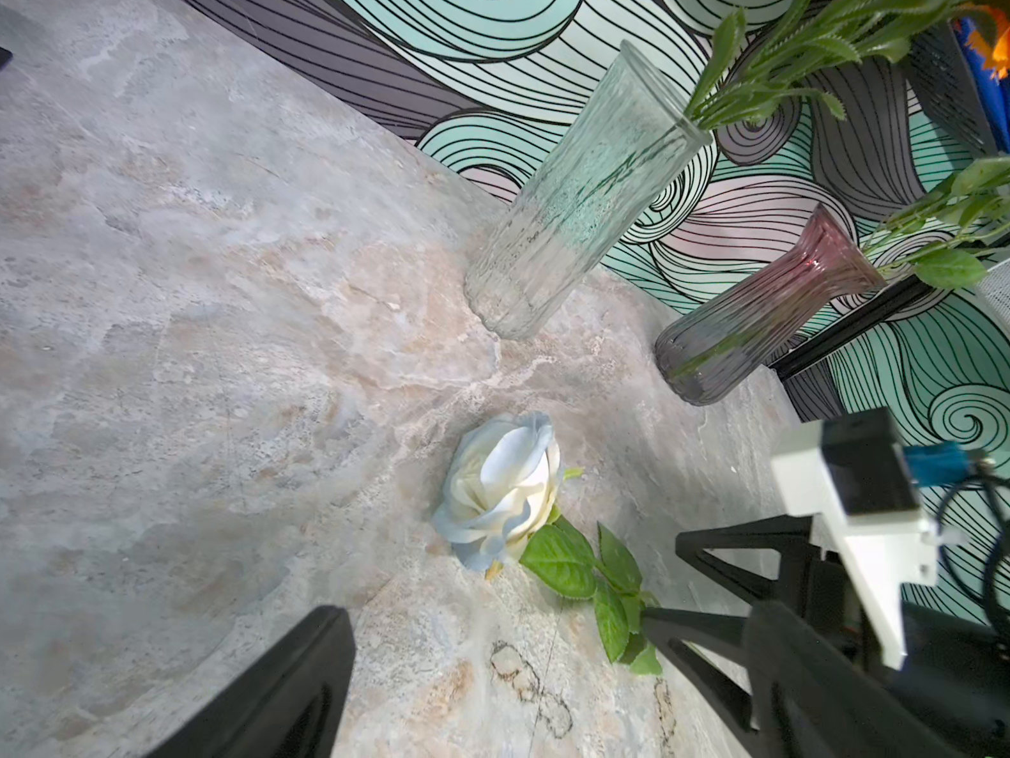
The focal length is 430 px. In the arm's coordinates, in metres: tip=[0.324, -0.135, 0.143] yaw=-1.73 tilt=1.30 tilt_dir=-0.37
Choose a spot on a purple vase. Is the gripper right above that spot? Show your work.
Purple vase: pixel (711, 349)
Where the gripper would land: (348, 716)
Offset right in the image ~ 0.279 m
Offset up in the image ~ 0.328 m
Image right, in the arm's axes = (cos(yaw), sin(yaw)) = (cos(-1.73), sin(-1.73)) = (-0.159, -0.987)
Image up, in the arm's axes = (-sin(yaw), cos(yaw)) = (0.987, -0.159)
Move = offset right * image right + offset up * image up = 0.279 * (-0.159, -0.987) + 0.328 * (0.987, -0.159) = (0.279, -0.328) m
Target = tip + move = (0.324, -0.135) + (0.279, -0.328) = (0.603, -0.463) m
Length of the move = sqrt(0.279**2 + (-0.328)**2) = 0.431 m
Lined up (within 0.02 m)? 0.431 >= 0.02, so no
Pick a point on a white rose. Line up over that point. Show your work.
White rose: pixel (502, 482)
Where the gripper would land: (348, 716)
Offset right in the image ~ 0.034 m
Offset up in the image ~ 0.090 m
Image right, in the arm's axes = (cos(yaw), sin(yaw)) = (cos(-1.73), sin(-1.73)) = (-0.159, -0.987)
Image up, in the arm's axes = (-sin(yaw), cos(yaw)) = (0.987, -0.159)
Move = offset right * image right + offset up * image up = 0.034 * (-0.159, -0.987) + 0.090 * (0.987, -0.159) = (0.083, -0.048) m
Target = tip + move = (0.324, -0.135) + (0.083, -0.048) = (0.407, -0.183) m
Length of the move = sqrt(0.083**2 + (-0.048)**2) = 0.096 m
Lined up to begin with (within 0.02 m)? 0.096 >= 0.02, so no
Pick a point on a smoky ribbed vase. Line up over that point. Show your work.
Smoky ribbed vase: pixel (630, 144)
Where the gripper would land: (348, 716)
Offset right in the image ~ 0.037 m
Offset up in the image ~ 0.251 m
Image right, in the arm's axes = (cos(yaw), sin(yaw)) = (cos(-1.73), sin(-1.73)) = (-0.159, -0.987)
Image up, in the arm's axes = (-sin(yaw), cos(yaw)) = (0.987, -0.159)
Move = offset right * image right + offset up * image up = 0.037 * (-0.159, -0.987) + 0.251 * (0.987, -0.159) = (0.242, -0.076) m
Target = tip + move = (0.324, -0.135) + (0.242, -0.076) = (0.566, -0.211) m
Length of the move = sqrt(0.242**2 + (-0.076)**2) = 0.254 m
Lined up to begin with (within 0.02 m)? 0.254 >= 0.02, so no
